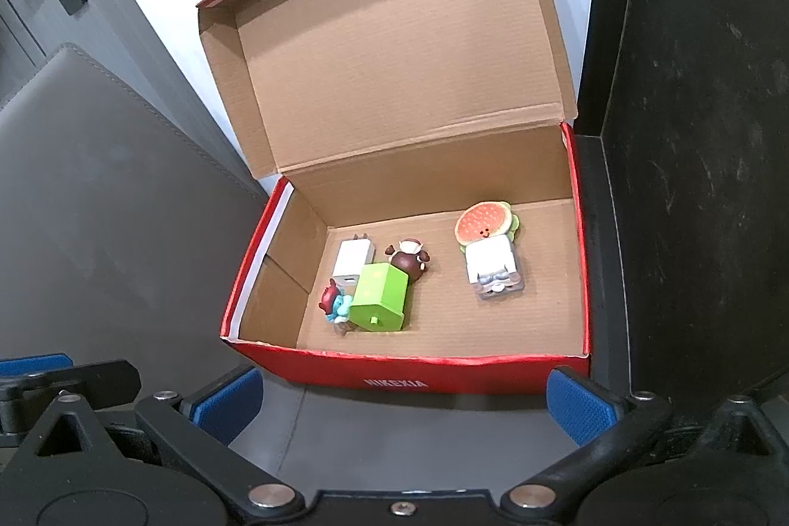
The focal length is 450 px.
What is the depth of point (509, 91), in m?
0.363
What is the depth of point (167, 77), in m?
0.508
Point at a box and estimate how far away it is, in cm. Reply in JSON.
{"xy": [388, 65], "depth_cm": 38.8}
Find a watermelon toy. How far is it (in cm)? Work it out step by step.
Location: (487, 219)
Endpoints: (455, 227), (518, 218)
Size in the image = √((518 - 455)² + (227 - 218)²) = 64 px
True size ≈ 6.4 cm
Distance from the camera = focal length × true size / size in the image = 450 × 6.4 / 64 = 45.0 cm
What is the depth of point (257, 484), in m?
0.060
